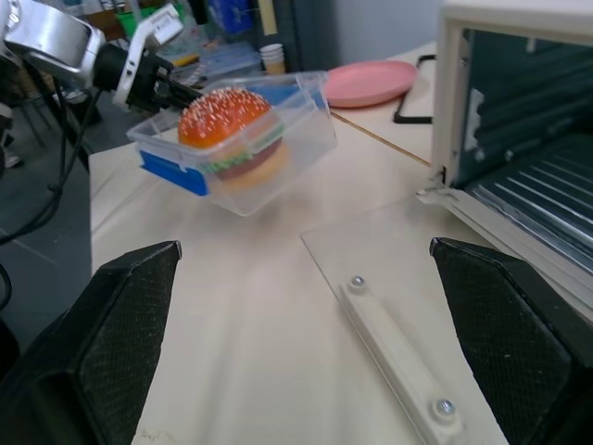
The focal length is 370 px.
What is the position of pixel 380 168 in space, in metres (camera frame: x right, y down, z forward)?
(0.105, -0.061, 0.434)

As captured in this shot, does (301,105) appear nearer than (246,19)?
Yes

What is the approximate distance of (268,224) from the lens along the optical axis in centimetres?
38.9

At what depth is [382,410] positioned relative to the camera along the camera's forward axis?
220 millimetres

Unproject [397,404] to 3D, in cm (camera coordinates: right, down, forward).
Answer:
(6.4, 11.2, 22.1)

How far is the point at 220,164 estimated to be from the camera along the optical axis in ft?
0.908

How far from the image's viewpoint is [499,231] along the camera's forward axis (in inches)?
10.89

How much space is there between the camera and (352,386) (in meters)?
0.236

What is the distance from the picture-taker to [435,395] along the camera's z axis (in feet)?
0.687

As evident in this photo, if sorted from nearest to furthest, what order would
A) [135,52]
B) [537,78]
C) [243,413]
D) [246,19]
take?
[243,413] → [537,78] → [135,52] → [246,19]

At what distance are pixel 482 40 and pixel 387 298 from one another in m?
0.199

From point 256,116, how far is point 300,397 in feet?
0.725

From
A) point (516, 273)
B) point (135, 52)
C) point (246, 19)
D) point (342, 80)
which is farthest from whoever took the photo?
point (246, 19)

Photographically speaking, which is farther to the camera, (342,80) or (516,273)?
(342,80)

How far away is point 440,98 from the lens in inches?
11.35

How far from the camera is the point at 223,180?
0.932 feet

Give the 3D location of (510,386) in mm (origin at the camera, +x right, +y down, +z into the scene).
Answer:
(41, 31, 68)

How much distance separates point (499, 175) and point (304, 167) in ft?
0.562

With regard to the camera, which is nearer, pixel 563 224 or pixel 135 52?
pixel 563 224

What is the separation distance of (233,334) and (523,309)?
0.819 ft

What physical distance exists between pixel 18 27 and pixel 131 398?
14.56 inches

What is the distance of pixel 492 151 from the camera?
12.52 inches

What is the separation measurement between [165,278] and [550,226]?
0.282 metres
